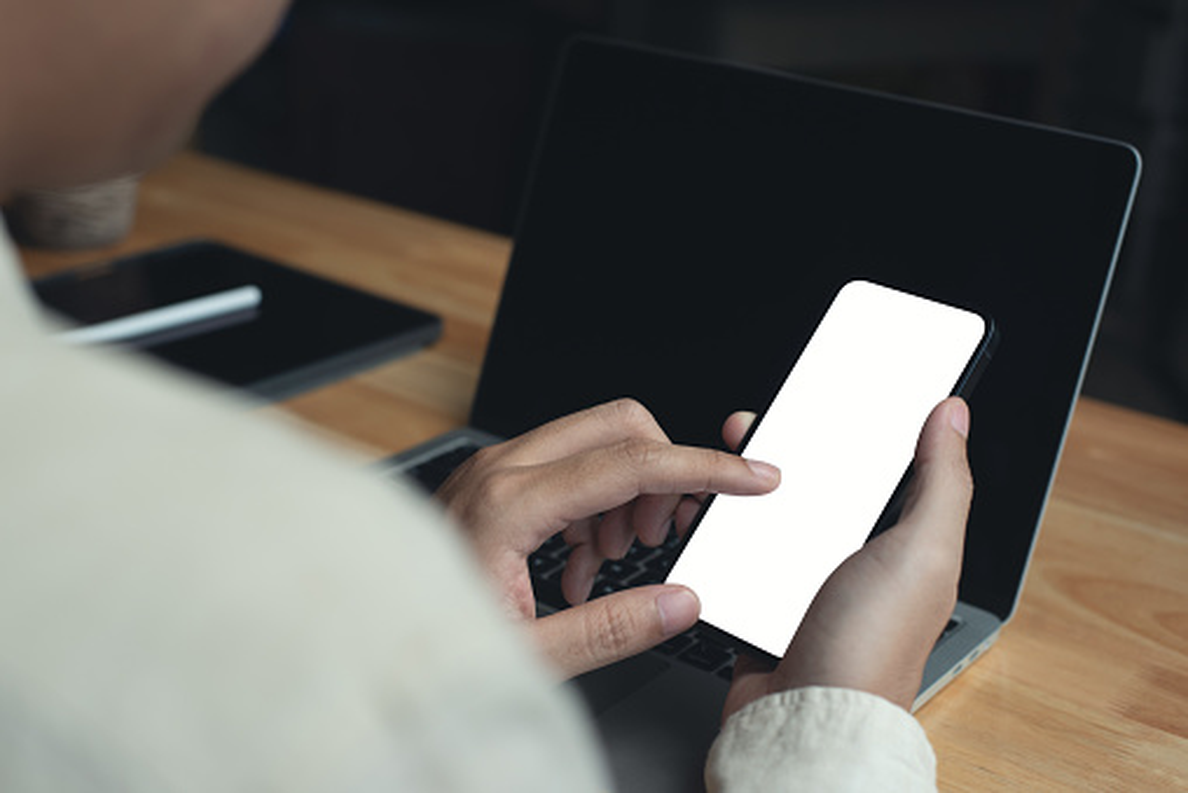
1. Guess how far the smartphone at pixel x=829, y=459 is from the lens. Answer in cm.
71.6
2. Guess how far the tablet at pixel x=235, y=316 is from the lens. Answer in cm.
104.4
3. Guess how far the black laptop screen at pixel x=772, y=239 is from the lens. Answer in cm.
83.9
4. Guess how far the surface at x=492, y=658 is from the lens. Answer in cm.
41.7
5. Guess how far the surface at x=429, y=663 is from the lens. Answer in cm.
41.2
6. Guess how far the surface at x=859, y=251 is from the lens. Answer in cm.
81.5
